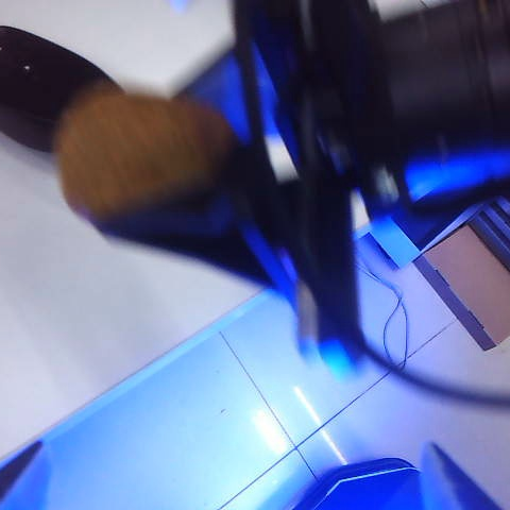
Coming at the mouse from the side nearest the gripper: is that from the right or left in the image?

right

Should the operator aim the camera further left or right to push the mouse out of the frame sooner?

right

